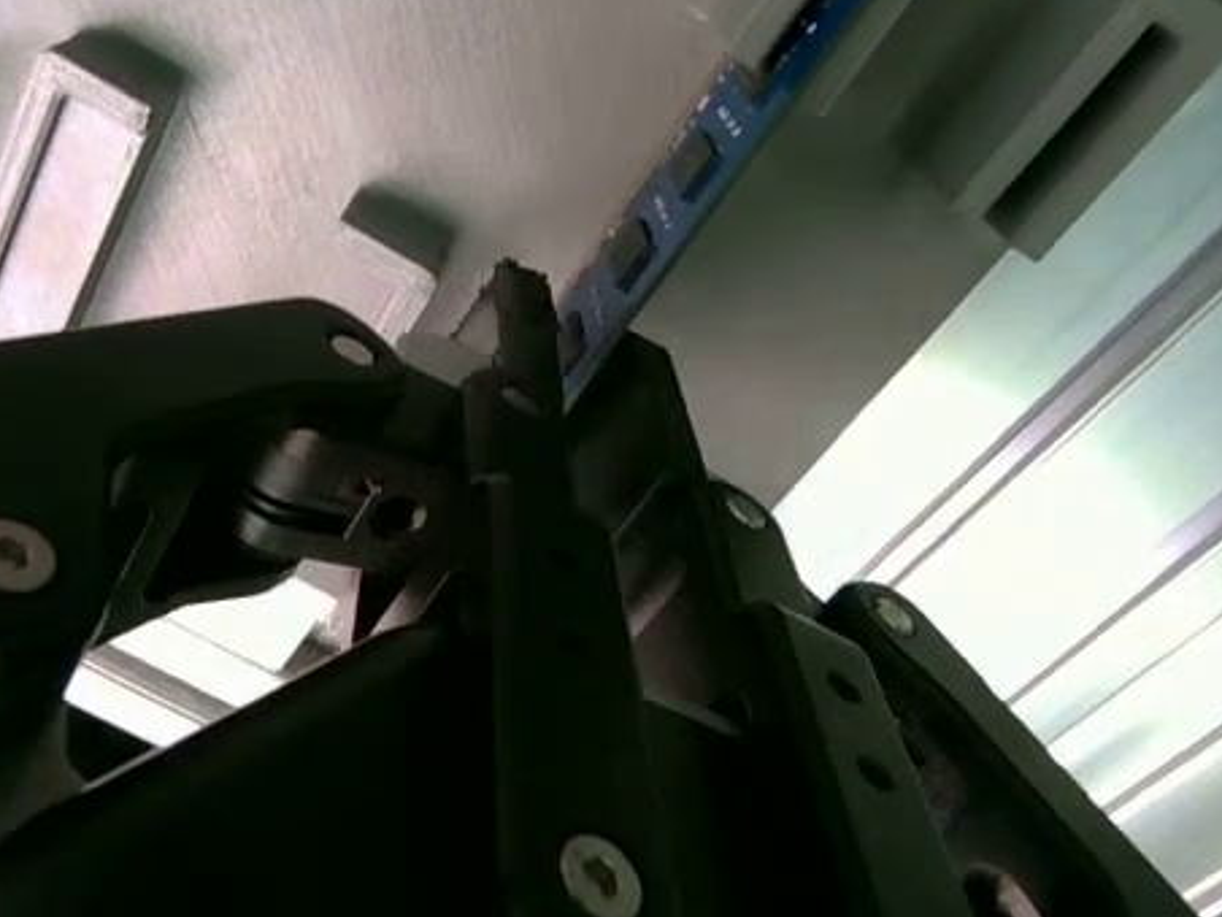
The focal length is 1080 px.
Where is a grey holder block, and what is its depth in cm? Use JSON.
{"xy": [1126, 36], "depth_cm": 12.5}
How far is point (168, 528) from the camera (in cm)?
10.4
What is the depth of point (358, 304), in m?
0.165
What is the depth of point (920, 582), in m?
0.200
